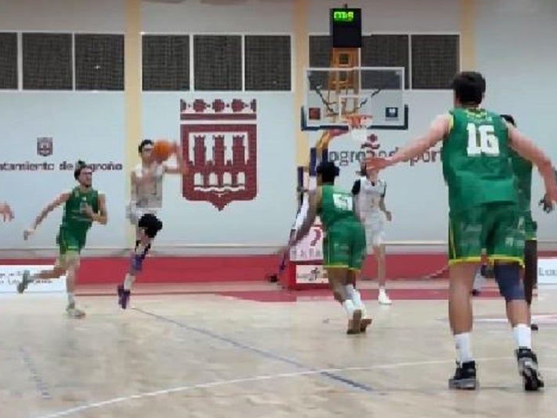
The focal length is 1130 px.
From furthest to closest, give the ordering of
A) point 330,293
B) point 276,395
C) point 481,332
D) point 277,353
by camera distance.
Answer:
point 330,293, point 481,332, point 277,353, point 276,395

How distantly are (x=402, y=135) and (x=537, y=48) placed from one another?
3.98m

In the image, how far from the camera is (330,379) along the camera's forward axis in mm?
7338

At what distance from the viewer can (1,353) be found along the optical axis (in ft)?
31.6

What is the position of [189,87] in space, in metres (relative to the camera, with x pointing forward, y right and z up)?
(26.78, -2.10, 2.87)

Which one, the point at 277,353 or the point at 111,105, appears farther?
the point at 111,105

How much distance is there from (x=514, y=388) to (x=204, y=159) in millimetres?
20412

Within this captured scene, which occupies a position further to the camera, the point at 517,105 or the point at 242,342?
the point at 517,105

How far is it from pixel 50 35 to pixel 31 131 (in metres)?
2.30

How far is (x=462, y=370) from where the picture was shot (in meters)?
6.78

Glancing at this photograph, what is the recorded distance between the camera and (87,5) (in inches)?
1045

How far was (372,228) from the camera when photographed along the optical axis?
18.4 meters

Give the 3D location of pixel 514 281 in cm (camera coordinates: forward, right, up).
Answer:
(706, 148, -45)

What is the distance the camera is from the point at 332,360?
8.56 metres

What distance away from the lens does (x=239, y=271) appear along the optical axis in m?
26.1

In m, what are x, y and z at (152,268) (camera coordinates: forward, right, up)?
(25.80, -2.88, -1.35)

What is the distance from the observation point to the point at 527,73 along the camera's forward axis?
90.9ft

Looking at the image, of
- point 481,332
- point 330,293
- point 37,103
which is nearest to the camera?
point 481,332

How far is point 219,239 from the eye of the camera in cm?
2688

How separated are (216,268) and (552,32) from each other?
33.1 ft

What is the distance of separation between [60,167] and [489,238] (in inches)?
815

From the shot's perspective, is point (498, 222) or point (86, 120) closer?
point (498, 222)

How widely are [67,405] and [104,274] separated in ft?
62.5
